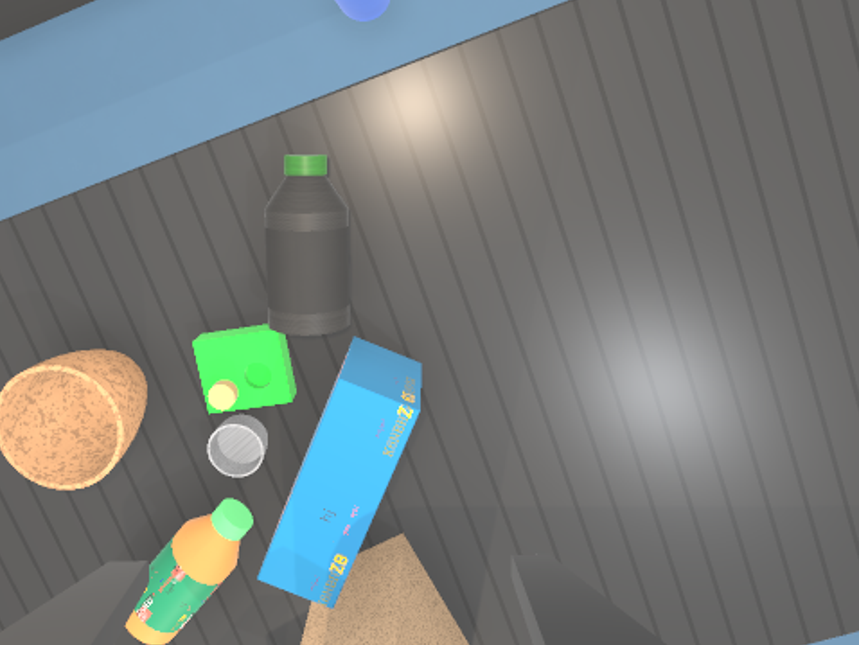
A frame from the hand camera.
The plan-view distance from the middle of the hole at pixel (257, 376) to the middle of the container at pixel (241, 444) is 6.4 centimetres.
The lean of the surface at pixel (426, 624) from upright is 0°.
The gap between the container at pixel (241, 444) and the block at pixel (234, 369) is 1.0 centimetres.
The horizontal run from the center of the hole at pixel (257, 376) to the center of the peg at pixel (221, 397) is 2.9 centimetres.
